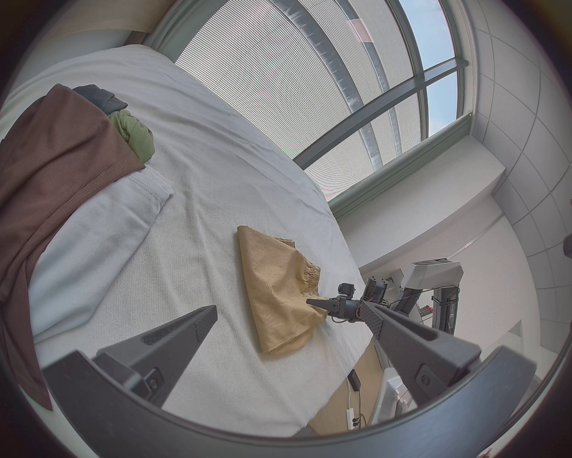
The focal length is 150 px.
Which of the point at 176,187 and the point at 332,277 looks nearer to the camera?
the point at 176,187

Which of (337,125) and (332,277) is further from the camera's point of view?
(337,125)

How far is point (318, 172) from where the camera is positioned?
1.61 meters

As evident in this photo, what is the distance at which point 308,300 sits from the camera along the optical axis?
1.140 feet

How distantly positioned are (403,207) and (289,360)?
2214mm

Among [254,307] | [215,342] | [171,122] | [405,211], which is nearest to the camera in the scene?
[215,342]

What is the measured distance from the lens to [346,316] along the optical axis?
1.080 ft

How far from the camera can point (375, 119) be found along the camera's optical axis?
1.17m

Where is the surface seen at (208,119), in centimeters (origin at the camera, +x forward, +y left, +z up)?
(47.1, 29.3, 41.7)

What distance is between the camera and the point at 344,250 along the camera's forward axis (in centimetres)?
108.5

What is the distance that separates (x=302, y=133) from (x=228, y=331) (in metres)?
1.54

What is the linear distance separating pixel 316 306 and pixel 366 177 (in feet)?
6.33

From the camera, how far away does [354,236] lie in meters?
2.05

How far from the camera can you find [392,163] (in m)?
1.57

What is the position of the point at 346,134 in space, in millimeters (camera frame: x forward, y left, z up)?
(1244, -562, 890)

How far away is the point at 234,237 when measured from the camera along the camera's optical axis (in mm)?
324

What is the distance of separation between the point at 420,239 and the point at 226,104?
256.6cm

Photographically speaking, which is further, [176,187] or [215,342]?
[176,187]

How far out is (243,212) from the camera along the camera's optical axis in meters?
0.39

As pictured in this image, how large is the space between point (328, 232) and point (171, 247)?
2.808 feet

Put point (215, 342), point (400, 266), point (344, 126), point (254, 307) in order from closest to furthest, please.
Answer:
point (215, 342)
point (254, 307)
point (344, 126)
point (400, 266)

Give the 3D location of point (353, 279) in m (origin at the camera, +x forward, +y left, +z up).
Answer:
(0.873, -0.409, -0.300)

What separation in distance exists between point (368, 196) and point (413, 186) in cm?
68.5
